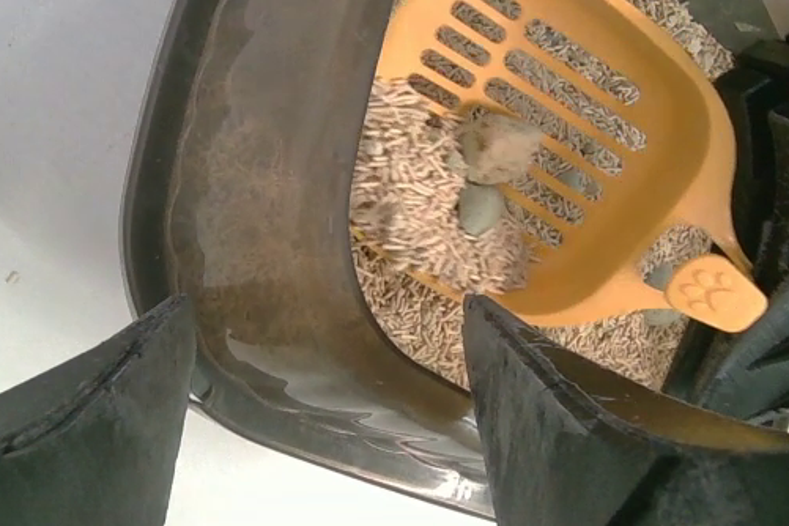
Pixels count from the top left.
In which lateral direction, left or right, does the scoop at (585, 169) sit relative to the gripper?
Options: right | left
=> right
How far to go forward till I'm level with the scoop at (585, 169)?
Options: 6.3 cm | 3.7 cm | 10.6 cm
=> 6.3 cm
